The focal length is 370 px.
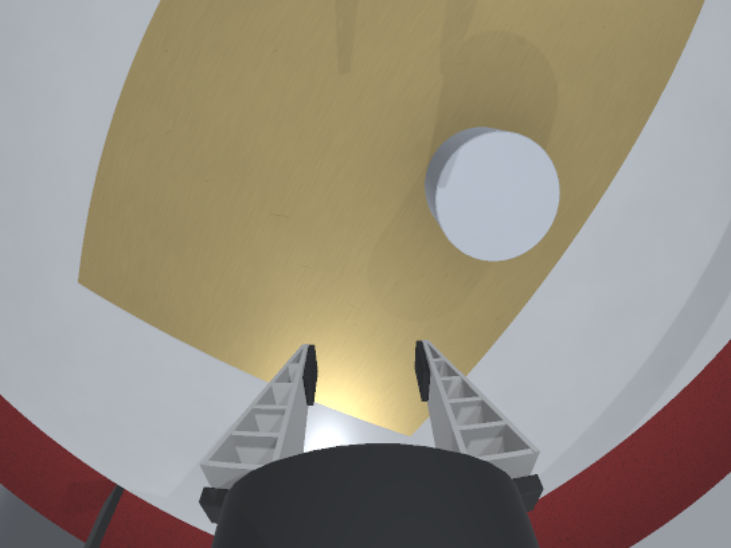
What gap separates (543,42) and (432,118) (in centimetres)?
7.3

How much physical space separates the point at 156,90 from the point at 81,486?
2.89 metres

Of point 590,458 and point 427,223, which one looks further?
point 590,458

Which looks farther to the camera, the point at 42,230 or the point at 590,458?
the point at 590,458

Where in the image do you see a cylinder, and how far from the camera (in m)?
(492, 192), 0.152 m

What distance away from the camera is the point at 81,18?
0.13 meters

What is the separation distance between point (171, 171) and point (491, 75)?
0.550 ft

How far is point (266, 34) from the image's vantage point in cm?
14.6

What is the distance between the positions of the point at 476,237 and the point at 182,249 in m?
0.15

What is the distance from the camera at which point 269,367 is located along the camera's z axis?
226 mm

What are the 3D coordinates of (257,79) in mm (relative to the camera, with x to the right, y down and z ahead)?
(-51, -92, 155)

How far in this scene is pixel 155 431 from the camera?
0.26 meters

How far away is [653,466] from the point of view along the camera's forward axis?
1715 mm

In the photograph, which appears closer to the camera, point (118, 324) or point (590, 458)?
point (118, 324)

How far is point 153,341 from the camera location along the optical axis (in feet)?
0.72

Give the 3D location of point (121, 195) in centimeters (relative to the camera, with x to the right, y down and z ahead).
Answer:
(-13.7, -4.4, 17.6)

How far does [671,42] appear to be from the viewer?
0.14 metres

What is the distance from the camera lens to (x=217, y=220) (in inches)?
7.28
